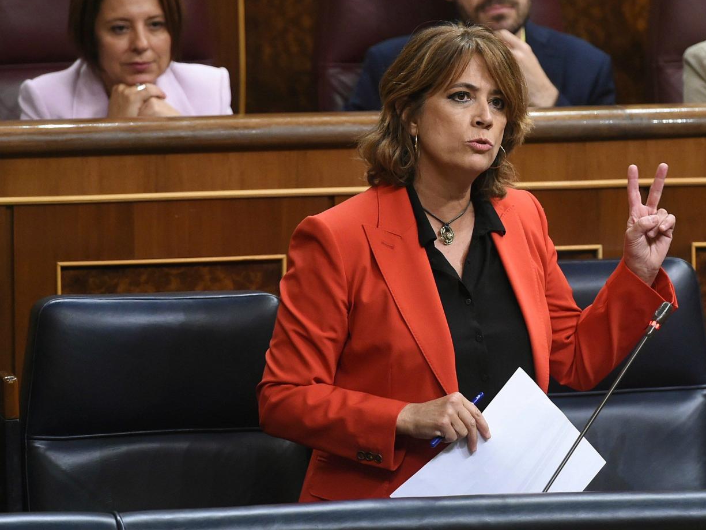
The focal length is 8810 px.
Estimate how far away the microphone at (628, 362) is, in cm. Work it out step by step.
Opposite edges: (669, 303), (542, 489)
Real size across the line of sight ~ 33.5 cm
Size in pixels = sqrt((669 - 542)**2 + (489 - 303)**2) = 225 px
Distance = focal length * real size / size in pixels = 8810 * 33.5 / 225 = 1311.7 cm
